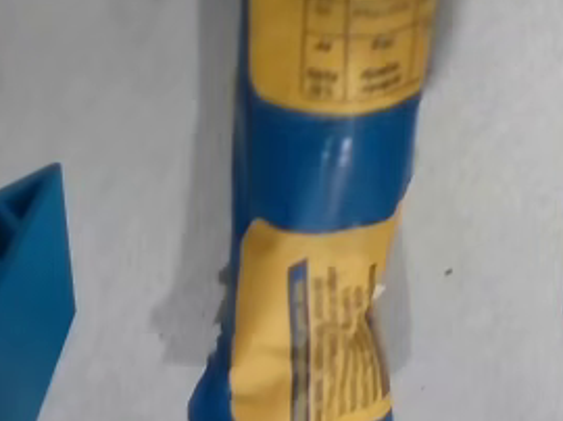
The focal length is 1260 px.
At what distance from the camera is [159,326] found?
10.23 inches

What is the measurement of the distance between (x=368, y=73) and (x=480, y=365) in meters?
0.088

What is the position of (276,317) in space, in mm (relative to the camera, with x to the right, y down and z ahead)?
(-1, 19, 223)

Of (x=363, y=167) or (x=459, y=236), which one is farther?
(x=459, y=236)

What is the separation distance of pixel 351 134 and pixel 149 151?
5.3 cm

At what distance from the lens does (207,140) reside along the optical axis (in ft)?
0.797

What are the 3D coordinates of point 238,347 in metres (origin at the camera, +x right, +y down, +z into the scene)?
(-0.008, 0.025, 0.230)

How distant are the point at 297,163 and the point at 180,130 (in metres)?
0.039

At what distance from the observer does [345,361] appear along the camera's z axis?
0.228 m

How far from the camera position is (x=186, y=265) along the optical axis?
25.4cm

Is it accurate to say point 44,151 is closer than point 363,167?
No

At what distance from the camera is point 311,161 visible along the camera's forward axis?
20.9 cm

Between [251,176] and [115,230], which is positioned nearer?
[251,176]

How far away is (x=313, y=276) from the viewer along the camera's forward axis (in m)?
0.218

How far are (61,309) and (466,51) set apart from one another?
0.365 ft

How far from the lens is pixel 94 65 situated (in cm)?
23.7

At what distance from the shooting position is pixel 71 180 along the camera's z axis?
0.246 metres

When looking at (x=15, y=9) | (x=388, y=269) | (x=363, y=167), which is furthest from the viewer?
(x=388, y=269)

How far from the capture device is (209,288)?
25.6 cm

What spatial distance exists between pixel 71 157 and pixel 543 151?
0.091 meters

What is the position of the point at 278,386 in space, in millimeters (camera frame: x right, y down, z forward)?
(-1, 32, 230)

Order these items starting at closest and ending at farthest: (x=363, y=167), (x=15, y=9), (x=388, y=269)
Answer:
(x=363, y=167) < (x=15, y=9) < (x=388, y=269)

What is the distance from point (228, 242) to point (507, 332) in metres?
0.061
